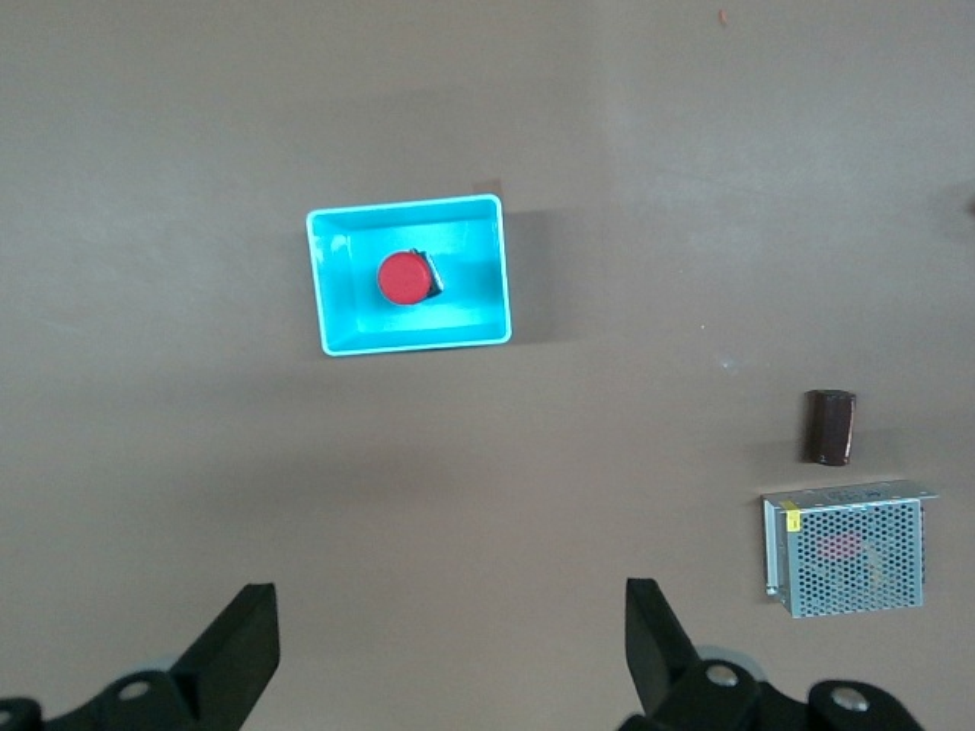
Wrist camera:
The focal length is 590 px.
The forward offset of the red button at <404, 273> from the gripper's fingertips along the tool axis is 25.5cm.
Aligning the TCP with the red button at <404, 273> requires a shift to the left.
